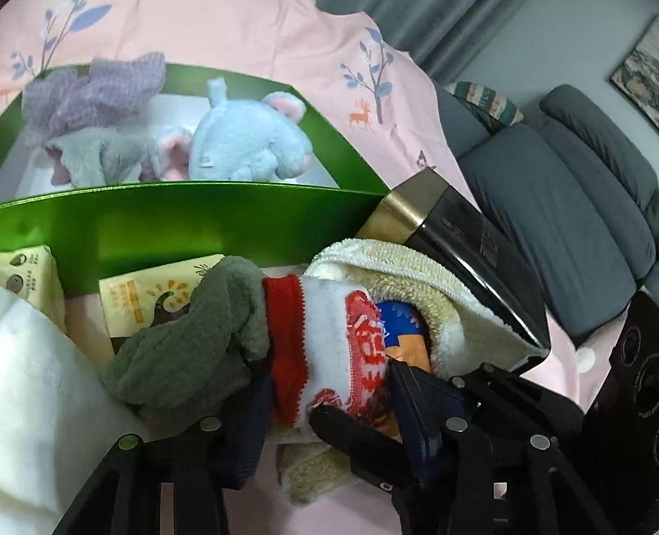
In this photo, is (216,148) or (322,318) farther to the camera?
(216,148)

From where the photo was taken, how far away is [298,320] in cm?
11.5

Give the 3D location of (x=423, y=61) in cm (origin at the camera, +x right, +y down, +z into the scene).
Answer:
(40.9, -93.8, 103.0)

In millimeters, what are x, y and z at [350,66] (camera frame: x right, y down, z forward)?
(38, -391, 467)

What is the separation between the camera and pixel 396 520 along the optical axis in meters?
0.116

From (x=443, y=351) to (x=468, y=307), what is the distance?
1.02 inches

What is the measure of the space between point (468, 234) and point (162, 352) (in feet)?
0.581

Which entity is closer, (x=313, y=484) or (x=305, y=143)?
(x=313, y=484)

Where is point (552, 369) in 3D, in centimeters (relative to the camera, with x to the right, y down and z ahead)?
(33.3, 14.5, 32.3)

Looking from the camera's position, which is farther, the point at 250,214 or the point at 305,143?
the point at 305,143

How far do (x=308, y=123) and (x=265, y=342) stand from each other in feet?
0.753

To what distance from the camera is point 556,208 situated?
0.642m

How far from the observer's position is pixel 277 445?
12.3 centimetres

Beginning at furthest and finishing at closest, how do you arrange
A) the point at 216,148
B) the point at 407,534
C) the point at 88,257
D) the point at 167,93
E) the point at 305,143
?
the point at 167,93 → the point at 305,143 → the point at 216,148 → the point at 88,257 → the point at 407,534

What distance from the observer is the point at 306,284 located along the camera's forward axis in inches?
5.07

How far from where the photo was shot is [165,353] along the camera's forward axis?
78 mm

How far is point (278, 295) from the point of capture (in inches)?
4.75

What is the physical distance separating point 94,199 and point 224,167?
87 mm

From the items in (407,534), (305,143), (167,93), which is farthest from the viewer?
(167,93)

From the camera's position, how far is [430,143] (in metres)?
0.584

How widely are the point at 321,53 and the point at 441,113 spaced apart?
518 mm

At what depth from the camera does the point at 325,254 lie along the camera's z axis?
0.489 feet

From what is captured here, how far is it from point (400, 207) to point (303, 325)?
0.283 feet
